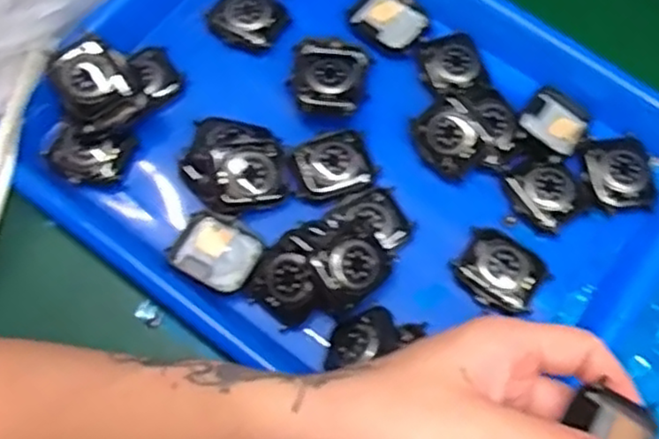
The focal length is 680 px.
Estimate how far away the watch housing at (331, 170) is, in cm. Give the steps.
Edges: (294, 178), (368, 153)
Real size ≈ 4.3 cm
Size in pixels = √((368 − 294)² + (178 − 153)²) = 78 px
Depth = focal length × real size ÷ size in pixels = 680 × 4.3 ÷ 78 = 37.5 cm
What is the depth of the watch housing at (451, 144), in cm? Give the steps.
Edges: (424, 111), (473, 168)
Real size ≈ 4.2 cm
Size in pixels = √((473 − 424)² + (168 − 111)²) = 75 px
Depth = focal length × real size ÷ size in pixels = 680 × 4.2 ÷ 75 = 38.1 cm
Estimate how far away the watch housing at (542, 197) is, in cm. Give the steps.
Edges: (504, 192), (581, 192)
Real size ≈ 4.2 cm
Size in pixels = 581 − 504 = 77 px
Depth = focal length × real size ÷ size in pixels = 680 × 4.2 ÷ 77 = 37.1 cm
